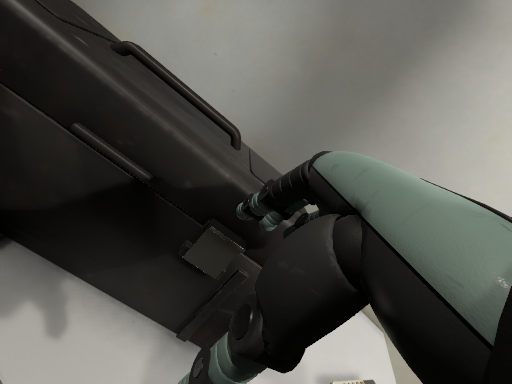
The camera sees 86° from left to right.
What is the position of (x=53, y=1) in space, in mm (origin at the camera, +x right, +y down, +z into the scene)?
(-186, -175, 252)

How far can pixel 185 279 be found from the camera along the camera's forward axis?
262 millimetres

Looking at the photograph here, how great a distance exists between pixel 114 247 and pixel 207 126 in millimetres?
155

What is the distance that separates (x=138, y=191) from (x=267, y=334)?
182mm

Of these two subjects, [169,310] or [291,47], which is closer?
[169,310]

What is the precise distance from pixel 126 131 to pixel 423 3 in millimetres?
847

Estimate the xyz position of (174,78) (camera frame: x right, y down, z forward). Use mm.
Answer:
(-86, -120, 289)

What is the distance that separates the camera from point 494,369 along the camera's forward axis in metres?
0.040

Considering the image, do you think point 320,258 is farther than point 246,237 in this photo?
No

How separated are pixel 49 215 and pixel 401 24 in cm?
87.4

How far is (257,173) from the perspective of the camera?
280 millimetres

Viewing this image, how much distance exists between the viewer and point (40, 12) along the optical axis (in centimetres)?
20.1

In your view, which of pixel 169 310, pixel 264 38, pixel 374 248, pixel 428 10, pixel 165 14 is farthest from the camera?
pixel 165 14

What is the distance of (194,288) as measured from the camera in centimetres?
26.6

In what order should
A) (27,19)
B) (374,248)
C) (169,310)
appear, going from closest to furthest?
(374,248), (27,19), (169,310)

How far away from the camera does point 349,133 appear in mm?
769

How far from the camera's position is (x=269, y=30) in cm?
83.3

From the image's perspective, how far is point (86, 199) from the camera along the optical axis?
9.12 inches

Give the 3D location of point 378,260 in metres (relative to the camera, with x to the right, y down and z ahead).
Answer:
(0.028, 0.016, 0.062)

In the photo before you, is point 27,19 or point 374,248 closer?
point 374,248

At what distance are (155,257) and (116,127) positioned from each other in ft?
0.389

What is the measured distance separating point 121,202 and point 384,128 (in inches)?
27.95

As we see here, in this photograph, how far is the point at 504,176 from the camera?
26.09 inches
